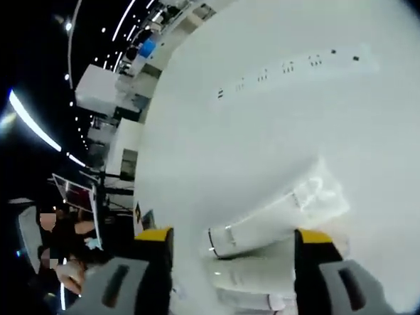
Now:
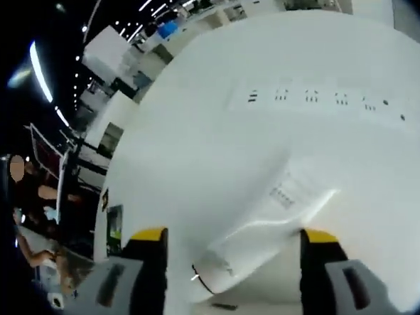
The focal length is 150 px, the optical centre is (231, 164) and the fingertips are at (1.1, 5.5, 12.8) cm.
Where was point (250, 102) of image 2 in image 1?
[234, 94]
